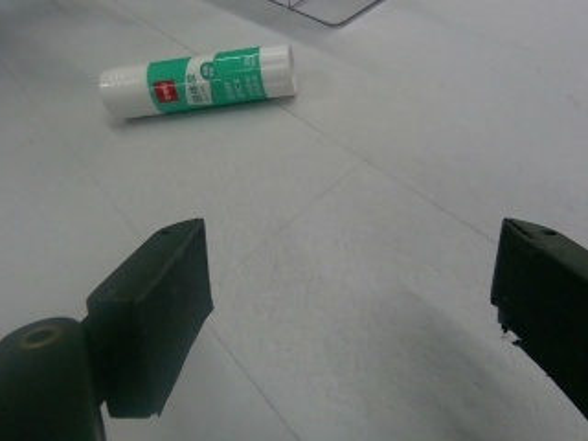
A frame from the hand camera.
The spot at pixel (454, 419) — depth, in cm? 11.1 cm
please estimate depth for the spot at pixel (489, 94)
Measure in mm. 183 mm
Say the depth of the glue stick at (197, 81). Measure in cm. 19.5 cm
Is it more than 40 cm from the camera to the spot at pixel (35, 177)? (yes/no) no
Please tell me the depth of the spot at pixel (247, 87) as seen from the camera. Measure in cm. 19.5 cm
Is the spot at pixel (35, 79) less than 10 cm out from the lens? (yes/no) no
